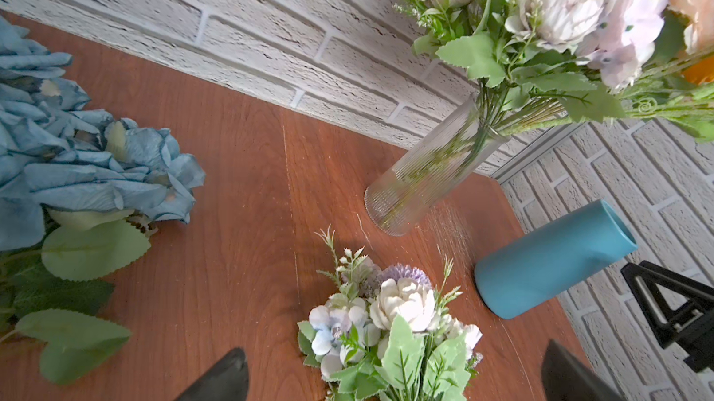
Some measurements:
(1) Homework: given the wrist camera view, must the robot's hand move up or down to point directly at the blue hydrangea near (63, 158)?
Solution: Up
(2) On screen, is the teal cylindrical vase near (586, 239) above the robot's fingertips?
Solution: Yes
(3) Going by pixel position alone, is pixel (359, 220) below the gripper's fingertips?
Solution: No
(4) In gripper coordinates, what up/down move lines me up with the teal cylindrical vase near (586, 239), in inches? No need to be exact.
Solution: 6 inches down
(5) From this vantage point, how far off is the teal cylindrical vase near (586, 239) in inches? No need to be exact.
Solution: 15 inches
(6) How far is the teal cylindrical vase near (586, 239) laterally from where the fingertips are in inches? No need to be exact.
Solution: 10 inches to the right
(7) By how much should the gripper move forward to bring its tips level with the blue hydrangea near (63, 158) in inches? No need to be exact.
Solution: 4 inches
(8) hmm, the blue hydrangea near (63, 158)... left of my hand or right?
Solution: Left
